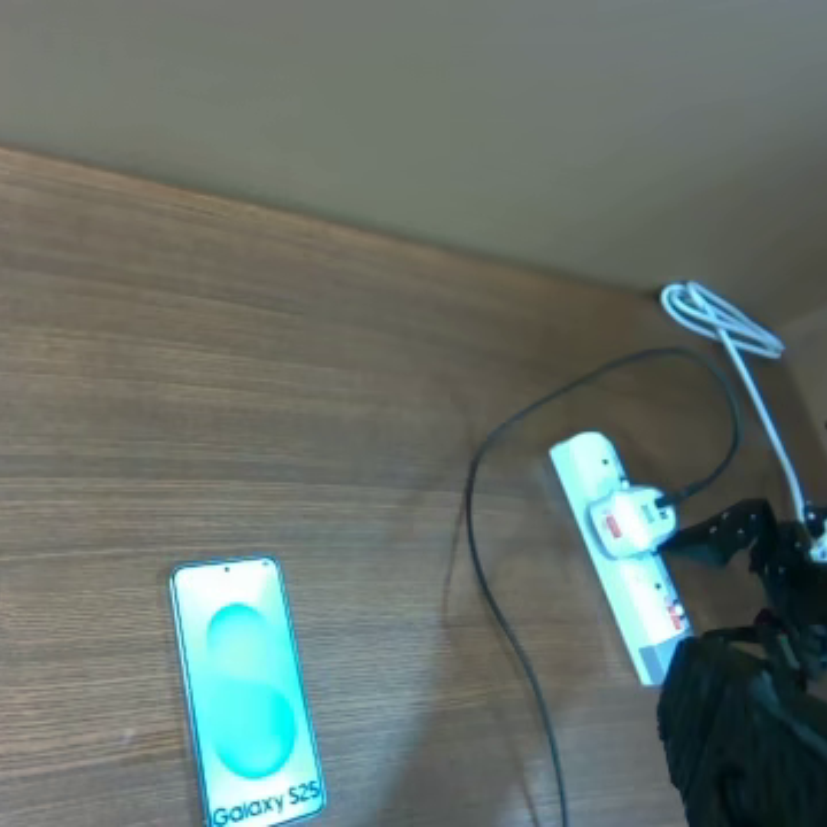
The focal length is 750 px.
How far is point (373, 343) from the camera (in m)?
0.59
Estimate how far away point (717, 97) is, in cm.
55.8
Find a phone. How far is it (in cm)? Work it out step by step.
Pixel: (260, 770)
Edges: (187, 702), (301, 683)
Apparent size = sqrt((301 - 187)^2 + (702 - 683)^2) = 116 px
Actual size: about 6.8 cm
Depth = focal length * actual size / apparent size = 750 * 6.8 / 116 = 44.0 cm
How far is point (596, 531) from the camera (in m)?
0.60
